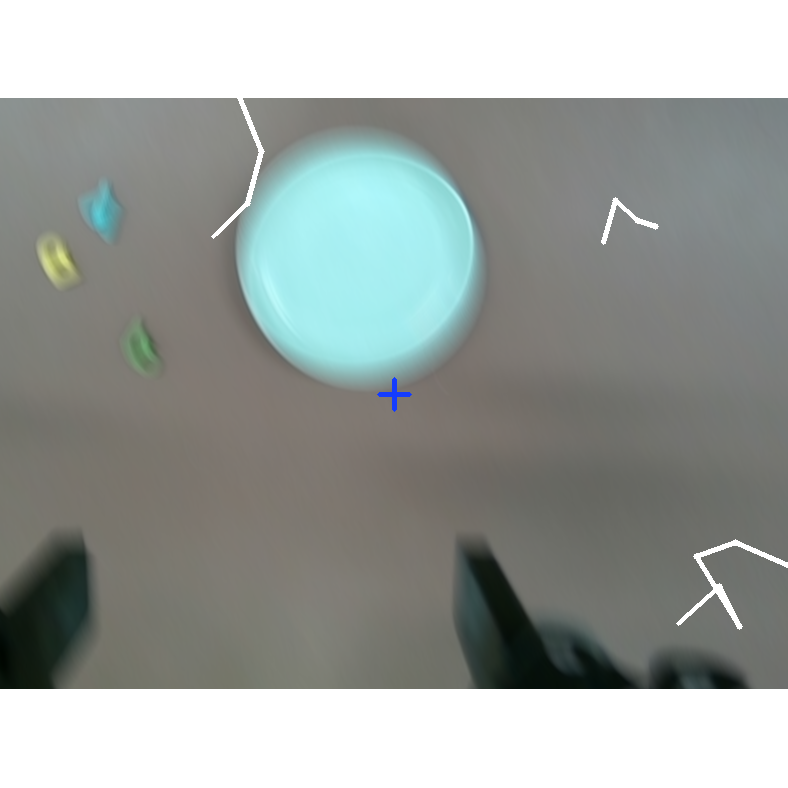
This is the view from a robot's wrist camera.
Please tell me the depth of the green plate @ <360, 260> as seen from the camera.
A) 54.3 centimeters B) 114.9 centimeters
A) 54.3 centimeters
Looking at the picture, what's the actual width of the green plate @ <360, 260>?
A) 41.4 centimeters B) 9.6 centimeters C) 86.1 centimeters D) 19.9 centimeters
D) 19.9 centimeters
